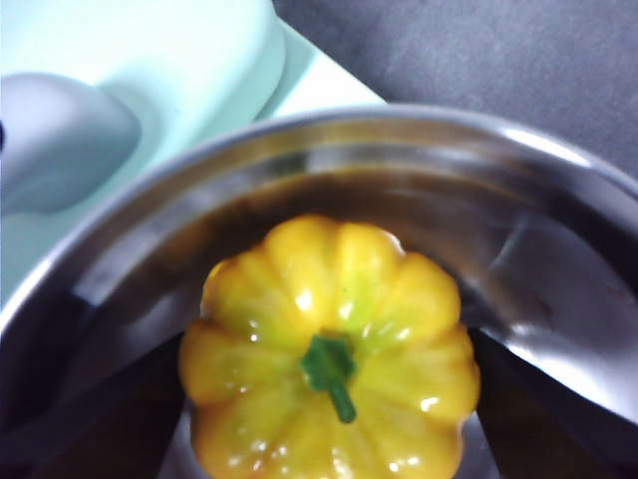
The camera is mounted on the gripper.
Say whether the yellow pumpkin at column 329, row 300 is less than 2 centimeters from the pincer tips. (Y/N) N
